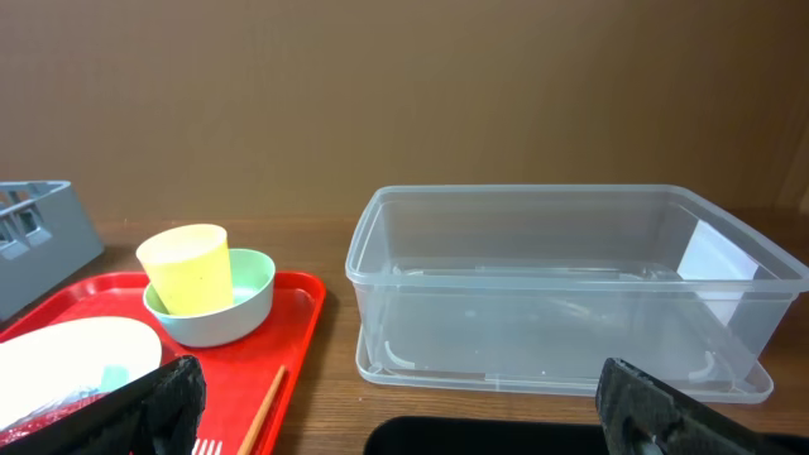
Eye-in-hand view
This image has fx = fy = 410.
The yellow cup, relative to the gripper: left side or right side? left
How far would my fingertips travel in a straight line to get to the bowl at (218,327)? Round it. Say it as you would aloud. thirty-one centimetres
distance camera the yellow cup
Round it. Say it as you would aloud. thirty-six centimetres
